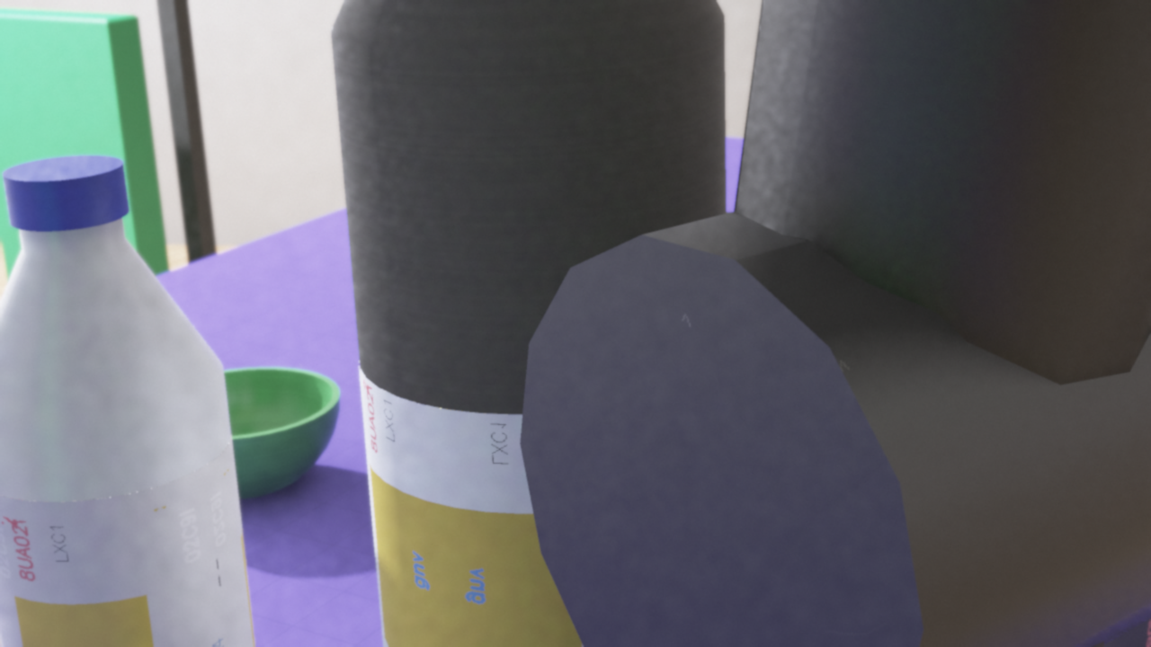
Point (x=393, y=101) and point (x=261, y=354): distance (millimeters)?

552 mm

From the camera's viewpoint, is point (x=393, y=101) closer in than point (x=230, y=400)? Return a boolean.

true

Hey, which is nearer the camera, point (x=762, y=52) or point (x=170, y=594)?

point (x=762, y=52)

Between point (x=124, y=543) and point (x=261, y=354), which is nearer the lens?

point (x=124, y=543)

